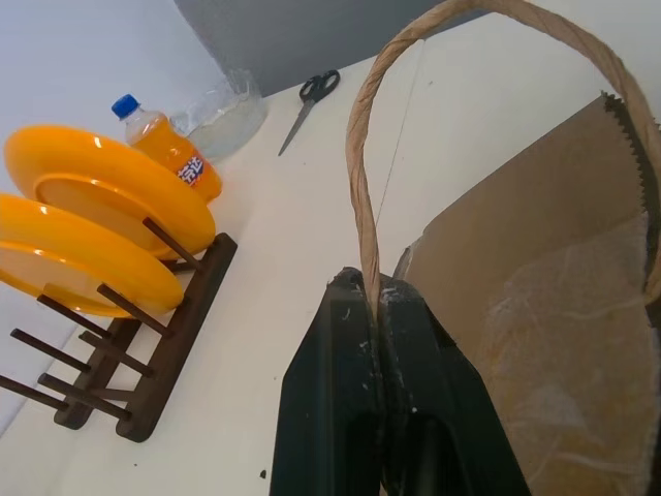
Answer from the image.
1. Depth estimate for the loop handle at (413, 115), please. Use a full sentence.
The z-distance from the camera to the loop handle at (413, 115) is 41.6 cm.
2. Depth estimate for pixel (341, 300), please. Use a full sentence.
The z-distance from the camera to pixel (341, 300) is 7.7 cm.
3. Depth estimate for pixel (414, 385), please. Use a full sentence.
The z-distance from the camera to pixel (414, 385) is 6.0 cm.
